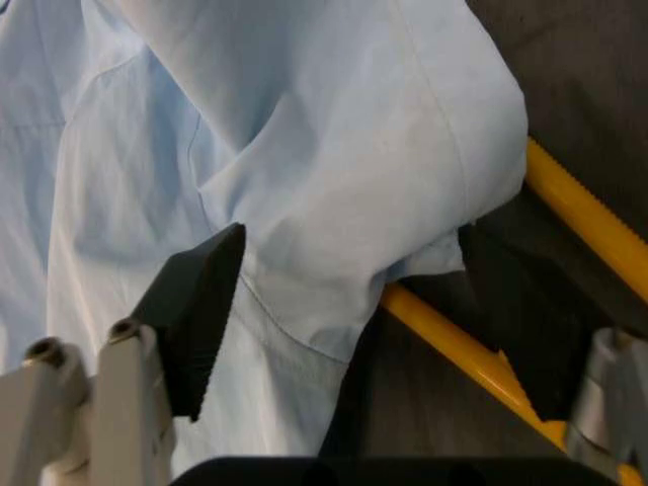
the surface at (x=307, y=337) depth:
6.4in
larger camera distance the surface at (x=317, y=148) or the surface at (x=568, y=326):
the surface at (x=317, y=148)
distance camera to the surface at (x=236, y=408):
6.6in
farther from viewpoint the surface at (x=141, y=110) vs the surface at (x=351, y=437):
the surface at (x=141, y=110)
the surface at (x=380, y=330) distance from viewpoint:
6.6in
